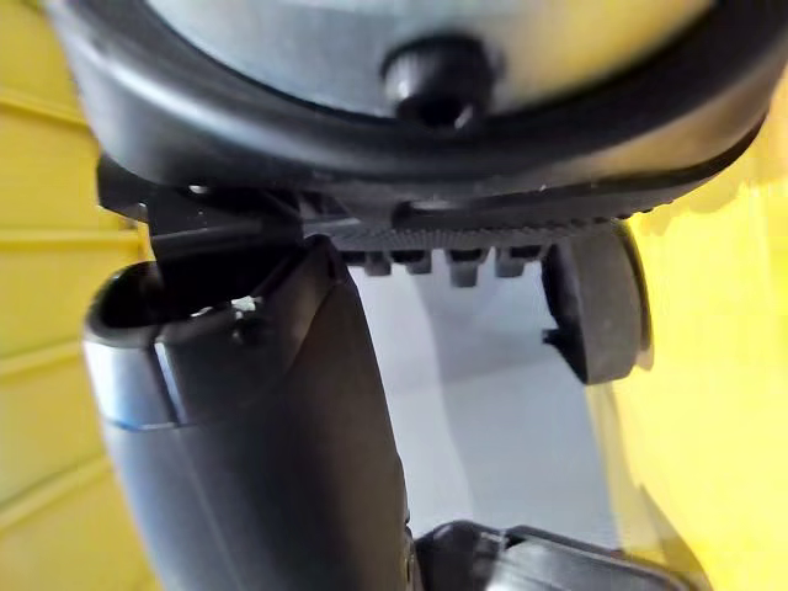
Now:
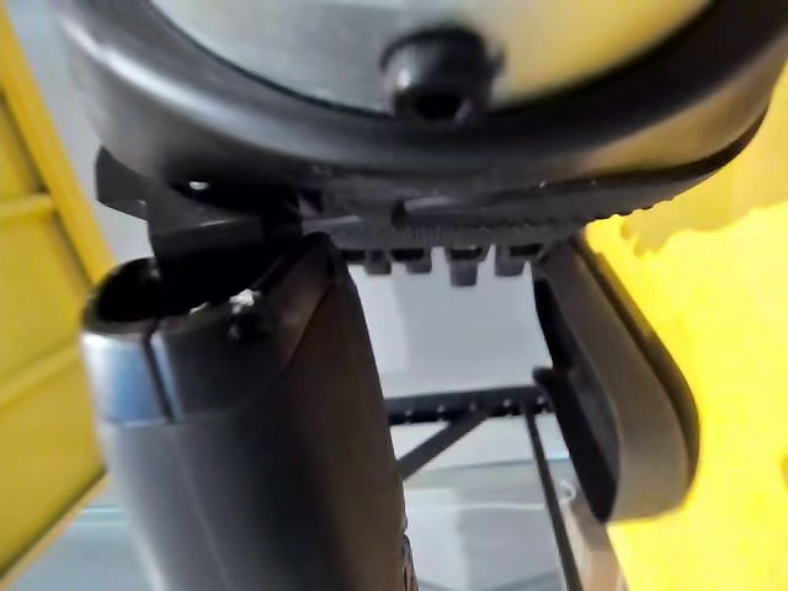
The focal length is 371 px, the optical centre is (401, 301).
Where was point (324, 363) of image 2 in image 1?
on the gripper
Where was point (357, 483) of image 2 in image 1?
on the gripper
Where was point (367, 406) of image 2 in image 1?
on the gripper
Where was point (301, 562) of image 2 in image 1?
on the gripper
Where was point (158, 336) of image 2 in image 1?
on the gripper
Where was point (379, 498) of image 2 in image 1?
on the gripper
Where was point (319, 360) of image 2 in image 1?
on the gripper
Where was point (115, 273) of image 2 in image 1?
on the gripper
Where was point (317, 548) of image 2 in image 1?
on the gripper
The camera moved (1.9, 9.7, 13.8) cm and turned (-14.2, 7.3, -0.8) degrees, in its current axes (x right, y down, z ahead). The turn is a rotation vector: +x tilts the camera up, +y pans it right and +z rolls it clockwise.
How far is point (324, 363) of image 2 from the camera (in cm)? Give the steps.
Match in image 1: it moves with the camera, so can't triangulate
Depth ≈ 6.6 cm
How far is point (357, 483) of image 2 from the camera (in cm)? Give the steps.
Match in image 1: it moves with the camera, so can't triangulate
Depth ≈ 7.4 cm
